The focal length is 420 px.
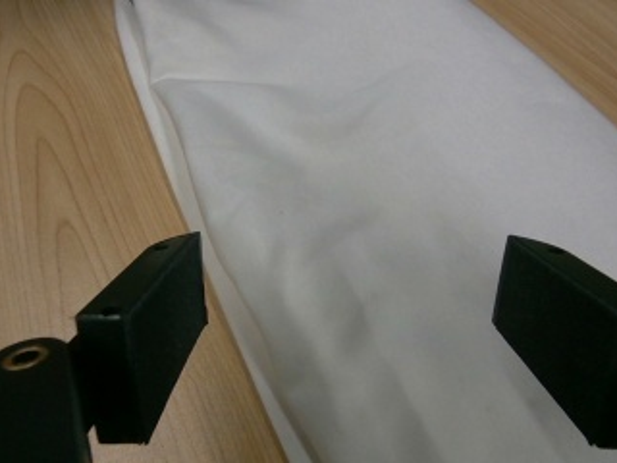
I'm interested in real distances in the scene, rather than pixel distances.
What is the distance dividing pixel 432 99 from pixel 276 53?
85mm

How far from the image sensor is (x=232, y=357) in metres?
0.145

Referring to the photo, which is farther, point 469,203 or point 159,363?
point 469,203

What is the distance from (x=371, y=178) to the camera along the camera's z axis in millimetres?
182

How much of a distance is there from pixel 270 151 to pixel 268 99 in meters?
0.032

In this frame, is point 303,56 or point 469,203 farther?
point 303,56

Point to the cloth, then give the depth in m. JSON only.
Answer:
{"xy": [367, 174], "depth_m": 0.184}

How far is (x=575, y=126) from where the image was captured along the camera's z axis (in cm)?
20.0

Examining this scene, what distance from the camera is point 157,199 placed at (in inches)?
6.99

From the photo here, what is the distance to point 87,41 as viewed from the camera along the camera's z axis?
0.749ft

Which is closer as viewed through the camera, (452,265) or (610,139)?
(452,265)

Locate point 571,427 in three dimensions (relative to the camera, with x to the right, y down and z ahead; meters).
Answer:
(0.083, 0.062, 0.131)

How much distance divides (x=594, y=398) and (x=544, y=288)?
21 millimetres

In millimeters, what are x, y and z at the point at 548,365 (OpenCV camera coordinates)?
(46, 26, 80)

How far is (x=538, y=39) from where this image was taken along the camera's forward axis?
0.239m

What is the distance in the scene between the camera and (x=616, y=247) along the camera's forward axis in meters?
0.167

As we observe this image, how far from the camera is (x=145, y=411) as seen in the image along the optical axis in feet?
0.225

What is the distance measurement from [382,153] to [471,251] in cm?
5.8
